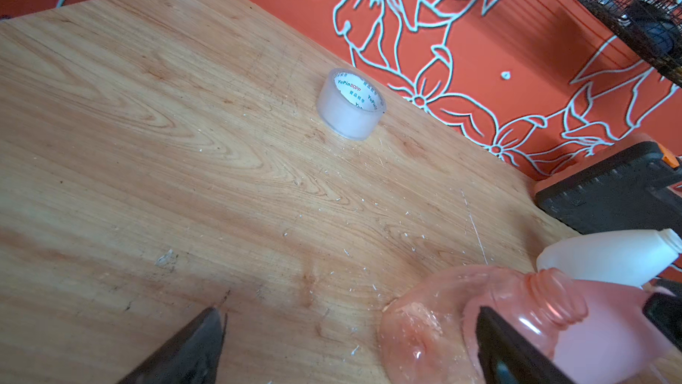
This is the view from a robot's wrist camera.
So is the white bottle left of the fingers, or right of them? right
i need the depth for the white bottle ~30.3 centimetres
